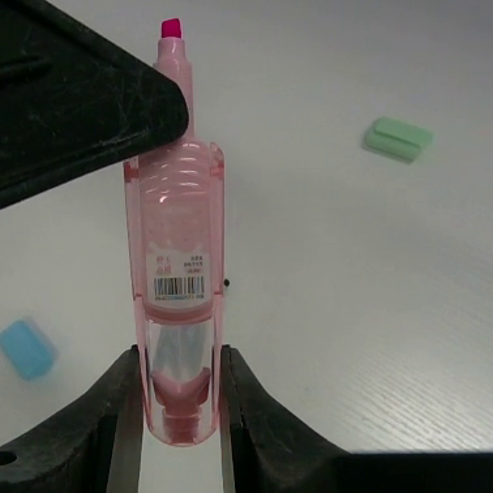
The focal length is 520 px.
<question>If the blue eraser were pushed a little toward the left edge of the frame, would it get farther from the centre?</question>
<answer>yes</answer>
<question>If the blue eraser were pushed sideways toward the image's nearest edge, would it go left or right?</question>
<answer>left</answer>
